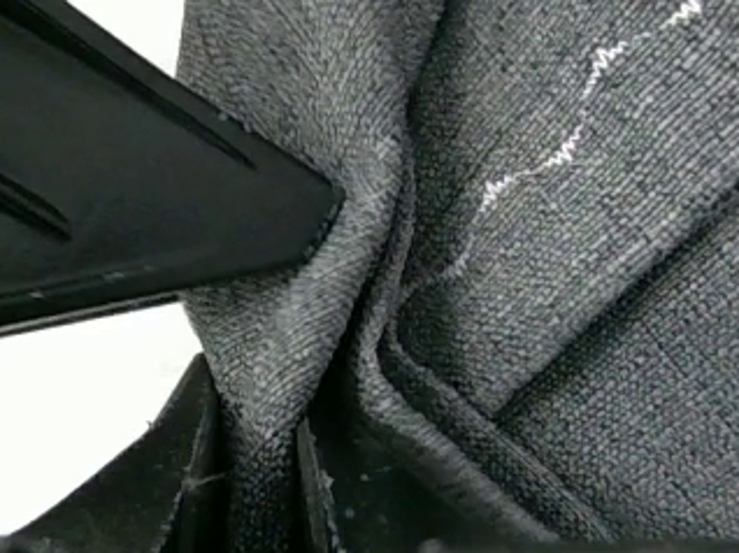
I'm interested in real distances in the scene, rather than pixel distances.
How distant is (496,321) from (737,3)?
5.1 cm

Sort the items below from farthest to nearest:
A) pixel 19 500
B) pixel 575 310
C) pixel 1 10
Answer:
pixel 19 500 > pixel 575 310 > pixel 1 10

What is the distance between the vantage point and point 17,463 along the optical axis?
242 mm

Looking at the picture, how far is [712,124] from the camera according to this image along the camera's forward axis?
0.115m

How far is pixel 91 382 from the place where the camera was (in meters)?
0.214

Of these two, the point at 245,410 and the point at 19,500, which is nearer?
the point at 245,410

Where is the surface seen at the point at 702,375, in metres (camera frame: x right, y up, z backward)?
(0.042, -0.012, -0.122)

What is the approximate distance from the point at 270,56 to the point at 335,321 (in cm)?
3.9

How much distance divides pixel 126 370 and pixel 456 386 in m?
0.094

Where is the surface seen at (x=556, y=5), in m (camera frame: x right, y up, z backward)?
(0.025, 0.037, -0.127)

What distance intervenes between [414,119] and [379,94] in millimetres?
15

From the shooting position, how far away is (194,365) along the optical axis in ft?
0.466

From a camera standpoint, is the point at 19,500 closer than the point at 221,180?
No

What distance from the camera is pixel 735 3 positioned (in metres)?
0.113

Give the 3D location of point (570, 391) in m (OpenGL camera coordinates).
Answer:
(0.028, -0.016, -0.133)

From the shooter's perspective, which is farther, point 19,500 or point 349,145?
point 19,500

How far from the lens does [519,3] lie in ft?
0.428

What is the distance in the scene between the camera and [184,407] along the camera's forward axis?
0.127 m

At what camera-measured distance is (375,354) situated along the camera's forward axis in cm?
13.8

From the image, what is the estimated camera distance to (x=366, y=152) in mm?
128

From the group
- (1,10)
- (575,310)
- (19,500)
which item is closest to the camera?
(1,10)

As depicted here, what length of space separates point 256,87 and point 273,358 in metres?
0.039

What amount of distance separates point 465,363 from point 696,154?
0.144 feet
